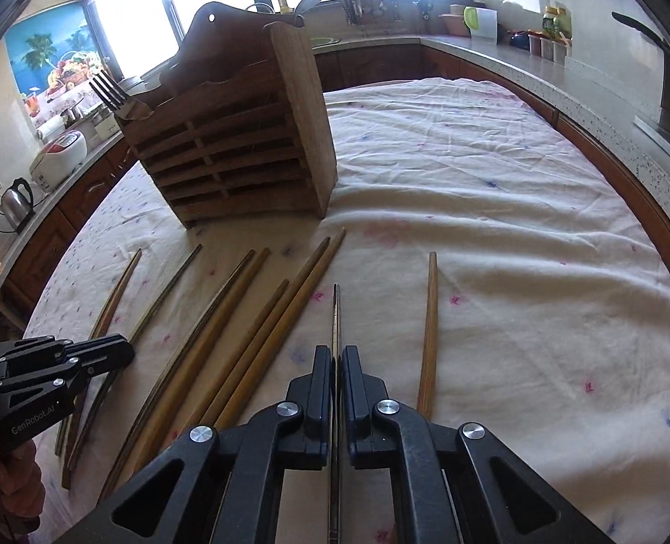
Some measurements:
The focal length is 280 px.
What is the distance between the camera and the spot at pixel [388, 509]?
About 0.080 m.

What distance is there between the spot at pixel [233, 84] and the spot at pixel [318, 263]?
About 0.121 m.

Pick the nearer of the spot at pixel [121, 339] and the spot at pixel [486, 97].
The spot at pixel [121, 339].

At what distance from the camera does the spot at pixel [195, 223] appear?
About 0.235 m.

